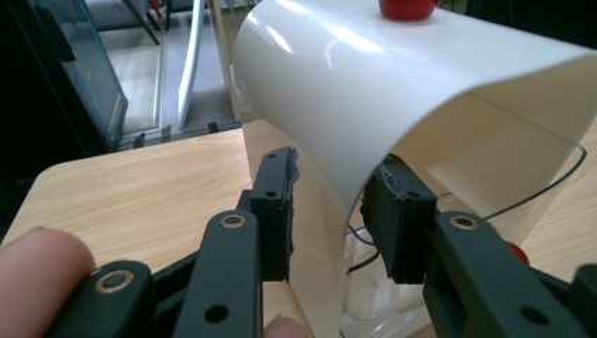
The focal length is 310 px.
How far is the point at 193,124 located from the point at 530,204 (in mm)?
1648

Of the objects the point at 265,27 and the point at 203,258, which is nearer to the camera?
the point at 203,258

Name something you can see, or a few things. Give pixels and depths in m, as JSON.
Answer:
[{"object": "white cover", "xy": [393, 85], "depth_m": 0.093}]

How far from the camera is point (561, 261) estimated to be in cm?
28.3

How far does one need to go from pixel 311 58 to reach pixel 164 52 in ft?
9.129

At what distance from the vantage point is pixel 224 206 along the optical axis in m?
0.344

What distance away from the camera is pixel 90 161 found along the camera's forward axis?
1.355ft

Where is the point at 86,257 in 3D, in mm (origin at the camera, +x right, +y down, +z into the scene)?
(-43, 18, 61)

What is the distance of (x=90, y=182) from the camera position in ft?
1.247

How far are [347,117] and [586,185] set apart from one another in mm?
419

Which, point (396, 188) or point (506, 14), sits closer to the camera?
point (396, 188)

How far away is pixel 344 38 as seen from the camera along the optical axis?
126 millimetres

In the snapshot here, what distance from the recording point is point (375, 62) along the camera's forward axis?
4.02 inches

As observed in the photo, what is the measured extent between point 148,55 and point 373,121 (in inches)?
111.06

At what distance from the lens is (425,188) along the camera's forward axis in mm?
81

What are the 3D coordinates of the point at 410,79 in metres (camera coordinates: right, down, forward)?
(0.034, -0.027, 0.092)

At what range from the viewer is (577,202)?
1.113 ft

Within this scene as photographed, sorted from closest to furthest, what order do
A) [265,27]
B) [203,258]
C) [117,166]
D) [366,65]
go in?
[203,258] < [366,65] < [265,27] < [117,166]
